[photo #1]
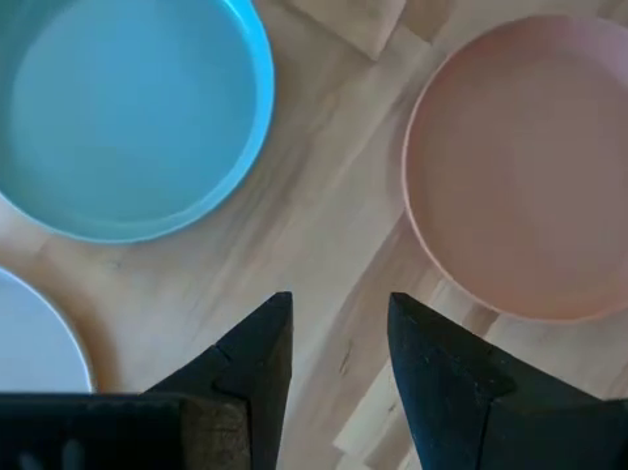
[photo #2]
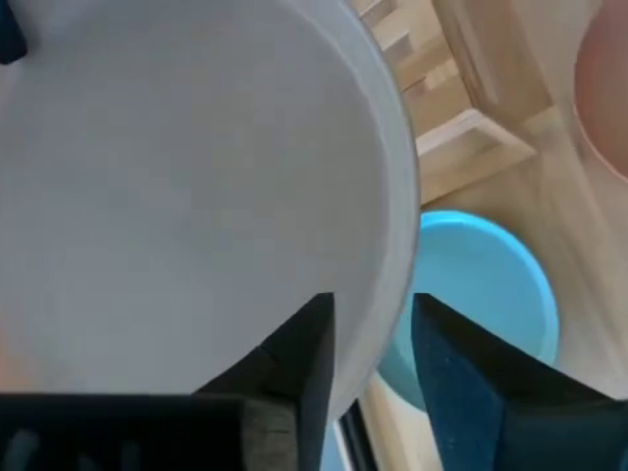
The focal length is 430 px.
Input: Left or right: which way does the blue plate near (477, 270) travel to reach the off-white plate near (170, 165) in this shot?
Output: Left.
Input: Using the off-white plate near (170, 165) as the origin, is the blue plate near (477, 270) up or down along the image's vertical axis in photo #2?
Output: Down.
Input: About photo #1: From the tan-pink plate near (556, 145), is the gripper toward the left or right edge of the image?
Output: Left.
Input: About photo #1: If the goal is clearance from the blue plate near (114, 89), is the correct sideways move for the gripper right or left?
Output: Right.
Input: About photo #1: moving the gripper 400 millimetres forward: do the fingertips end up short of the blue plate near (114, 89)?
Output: Nope.
